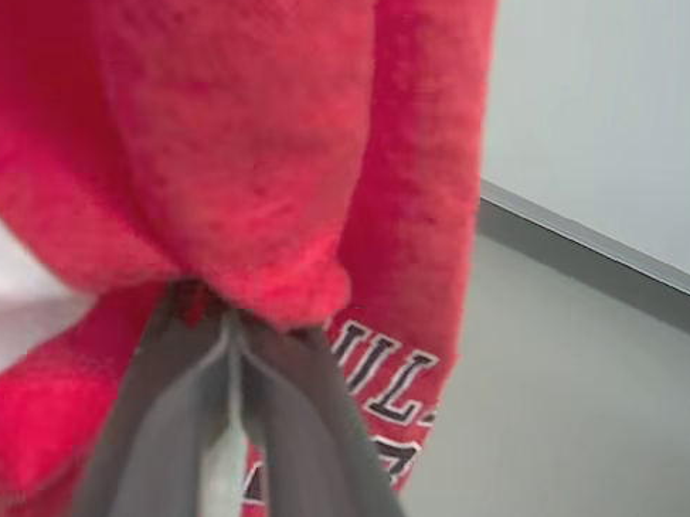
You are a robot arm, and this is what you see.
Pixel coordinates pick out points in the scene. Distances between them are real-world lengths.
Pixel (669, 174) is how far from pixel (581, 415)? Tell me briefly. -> roughly 20.8 cm
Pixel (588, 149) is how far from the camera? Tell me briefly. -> 59.7 cm from the camera.
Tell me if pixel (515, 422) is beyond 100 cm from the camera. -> no
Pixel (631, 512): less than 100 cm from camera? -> yes
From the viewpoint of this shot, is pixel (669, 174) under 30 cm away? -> no
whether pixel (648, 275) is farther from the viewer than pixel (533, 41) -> yes
